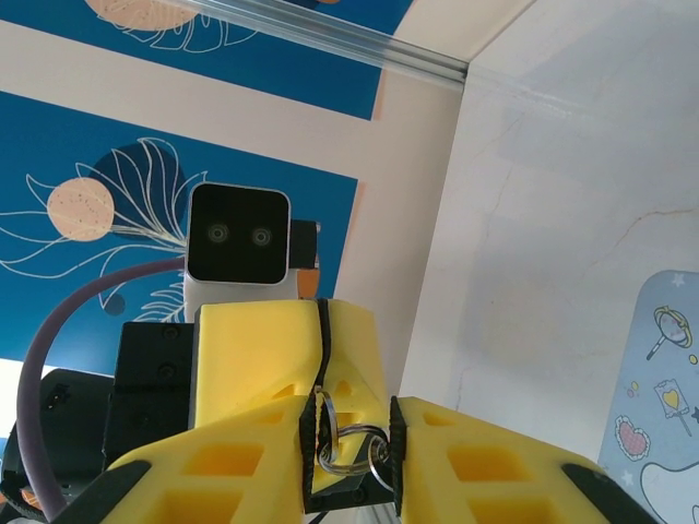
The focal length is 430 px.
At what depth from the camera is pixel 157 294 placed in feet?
2.338

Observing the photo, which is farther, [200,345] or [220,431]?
[200,345]

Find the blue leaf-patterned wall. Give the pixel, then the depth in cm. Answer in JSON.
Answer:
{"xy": [131, 142], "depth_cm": 70.1}

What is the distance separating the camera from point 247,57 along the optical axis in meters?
0.728

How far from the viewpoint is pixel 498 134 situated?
56.0 centimetres

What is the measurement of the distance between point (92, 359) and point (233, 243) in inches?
25.94

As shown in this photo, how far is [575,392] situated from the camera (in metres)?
0.333

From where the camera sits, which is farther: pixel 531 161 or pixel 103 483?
pixel 531 161

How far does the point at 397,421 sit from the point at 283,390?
0.087ft

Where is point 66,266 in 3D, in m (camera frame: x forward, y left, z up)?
(0.688, 0.455, -0.008)

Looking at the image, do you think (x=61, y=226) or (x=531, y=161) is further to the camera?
(x=61, y=226)

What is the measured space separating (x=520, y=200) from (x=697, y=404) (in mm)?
330

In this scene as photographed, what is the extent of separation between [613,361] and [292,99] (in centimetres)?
63.2

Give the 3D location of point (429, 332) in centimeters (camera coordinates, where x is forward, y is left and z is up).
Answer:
(63.7, -12.2, -10.5)

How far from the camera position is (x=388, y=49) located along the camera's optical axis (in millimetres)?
751

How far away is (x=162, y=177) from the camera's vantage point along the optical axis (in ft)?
2.329

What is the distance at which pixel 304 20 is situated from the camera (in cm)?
71.7

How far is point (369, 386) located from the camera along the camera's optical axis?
10.4 centimetres

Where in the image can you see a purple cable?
(50,326)
